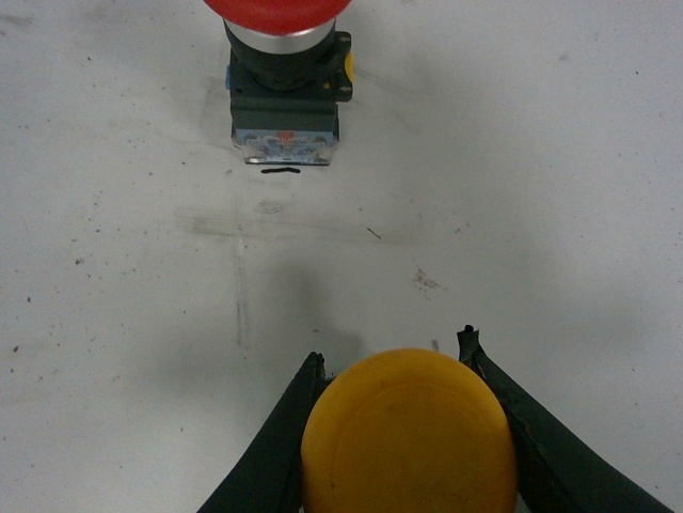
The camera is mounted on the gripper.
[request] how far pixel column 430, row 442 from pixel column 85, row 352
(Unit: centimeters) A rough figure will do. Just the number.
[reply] 12
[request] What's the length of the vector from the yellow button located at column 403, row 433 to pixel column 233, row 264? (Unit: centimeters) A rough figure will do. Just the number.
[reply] 10
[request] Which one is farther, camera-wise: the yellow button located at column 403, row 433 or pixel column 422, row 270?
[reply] pixel column 422, row 270
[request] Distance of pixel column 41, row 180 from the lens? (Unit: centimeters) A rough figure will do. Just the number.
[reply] 16
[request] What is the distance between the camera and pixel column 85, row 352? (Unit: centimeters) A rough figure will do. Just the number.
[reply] 14
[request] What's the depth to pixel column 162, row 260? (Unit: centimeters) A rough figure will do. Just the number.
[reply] 15
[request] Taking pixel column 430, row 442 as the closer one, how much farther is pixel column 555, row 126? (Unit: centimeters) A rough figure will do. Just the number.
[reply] 11
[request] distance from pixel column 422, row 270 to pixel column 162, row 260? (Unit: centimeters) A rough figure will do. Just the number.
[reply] 9
